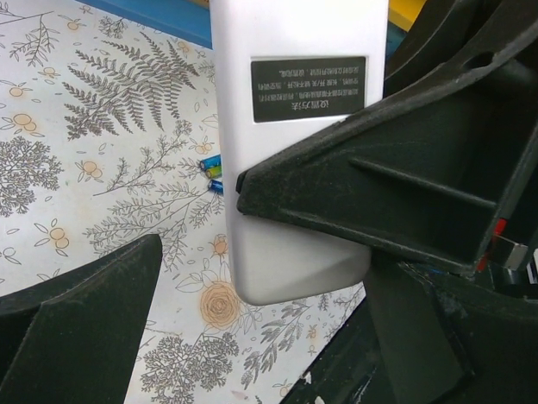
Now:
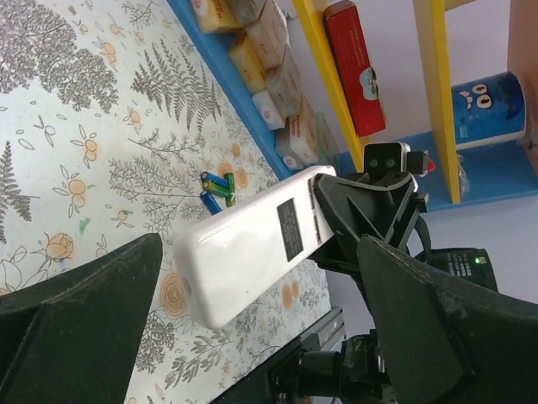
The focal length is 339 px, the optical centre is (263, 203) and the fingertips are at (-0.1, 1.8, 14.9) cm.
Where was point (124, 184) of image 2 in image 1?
[112, 243]
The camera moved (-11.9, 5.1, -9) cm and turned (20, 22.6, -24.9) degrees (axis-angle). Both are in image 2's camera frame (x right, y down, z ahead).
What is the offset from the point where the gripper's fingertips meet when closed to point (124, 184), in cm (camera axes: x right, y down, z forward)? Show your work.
Same point in image 1: (112, 243)
Lens distortion: small
With the camera's turn undone = (112, 243) rotated by (-20, -22.6, 24.9) degrees = (-155, 268)
Parallax in x = -155 - 124 = -279 px
Pixels from centre = -155 - 263 = -418 px
Depth = (focal length · move right - pixels from centre · move ahead) / parallax = (339 · (-11.9) - (-418) · (-9)) / (-279) = (-4034.1 - 3762) / (-279) = -7796.1 / (-279) = 27.9 cm
Right of the camera = (x - centre x) · depth / focal length = (124 - 263) · 27.9 / 339 = -11.4 cm
Down from the camera = (y - centre y) · depth / focal length = (184 - 203) · 27.9 / 339 = -1.6 cm
From the fingertips = (right, down, depth) - fingertips = (-11.4, -1.6, 27.9) - (-0.1, 1.8, 14.9) = (-11.3, -3.4, 13.0) cm
Would the fingertips close on that exact spot? no
